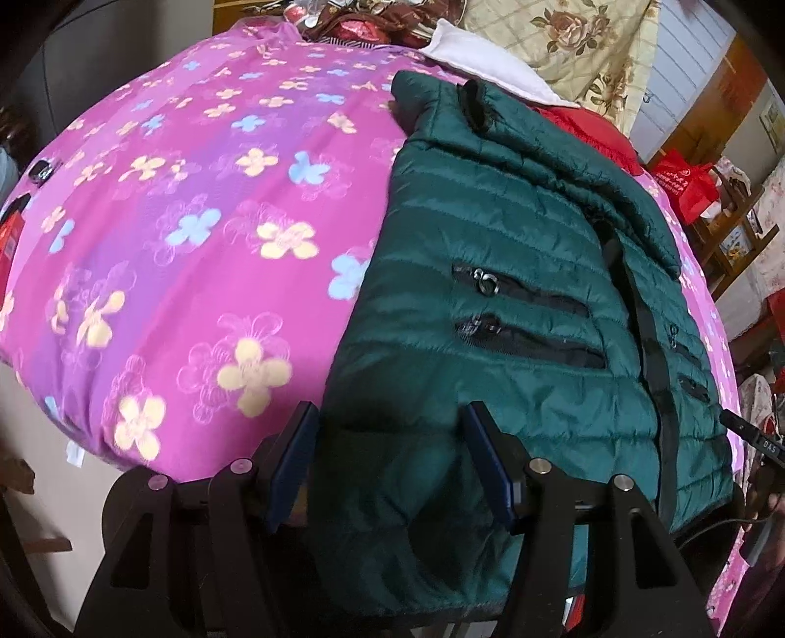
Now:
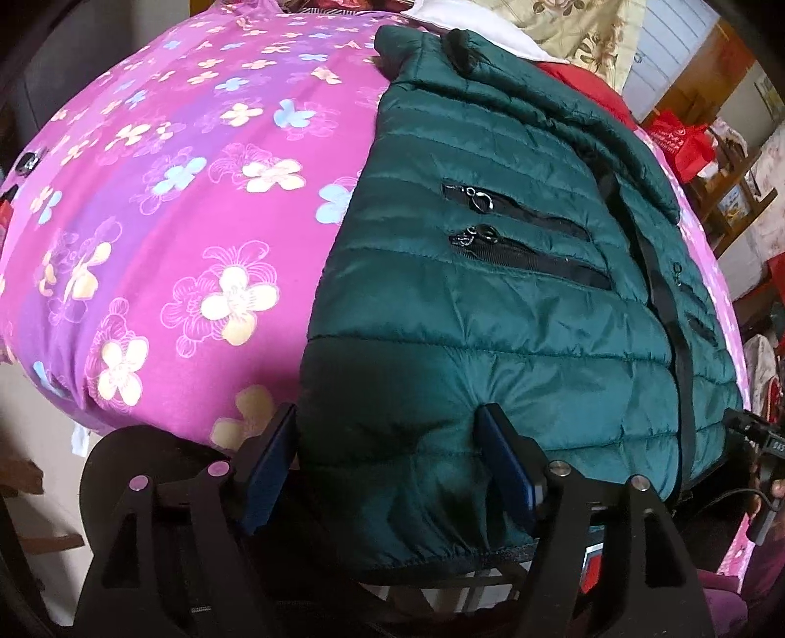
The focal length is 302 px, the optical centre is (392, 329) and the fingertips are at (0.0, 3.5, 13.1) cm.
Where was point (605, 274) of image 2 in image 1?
[600, 353]
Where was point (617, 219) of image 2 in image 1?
[618, 289]
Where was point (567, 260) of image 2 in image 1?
[565, 342]
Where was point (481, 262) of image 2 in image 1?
[484, 351]
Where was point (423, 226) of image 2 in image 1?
[430, 315]
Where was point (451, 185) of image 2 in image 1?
[460, 267]
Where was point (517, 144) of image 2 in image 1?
[526, 211]
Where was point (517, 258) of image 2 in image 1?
[518, 347]
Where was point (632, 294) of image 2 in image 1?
[624, 370]
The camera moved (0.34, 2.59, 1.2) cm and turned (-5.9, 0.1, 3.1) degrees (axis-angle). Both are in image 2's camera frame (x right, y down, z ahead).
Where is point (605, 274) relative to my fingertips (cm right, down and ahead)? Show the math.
Match in image 1: (600, 353)
Lens distortion: too large to triangulate
Depth ≈ 15.5 cm
Right of the camera ≈ 13.5 cm
Down from the camera ≈ -3.5 cm
Offset = (right, down, depth) − fingertips = (13.5, -3.5, 15.5) − (0.0, 3.5, 13.1) = (13.5, -7.0, 2.4) cm
If I closed now, would that point be between the fingertips? no
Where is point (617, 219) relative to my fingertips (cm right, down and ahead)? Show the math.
Match in image 1: (618, 289)
Lens distortion: too large to triangulate
Depth ≈ 19.5 cm
Right of the camera ≈ 19.5 cm
Down from the camera ≈ -9.5 cm
Offset = (right, down, depth) − fingertips = (19.5, -9.5, 19.5) − (0.0, 3.5, 13.1) = (19.5, -13.0, 6.4) cm
If I closed now, would that point be between the fingertips? no
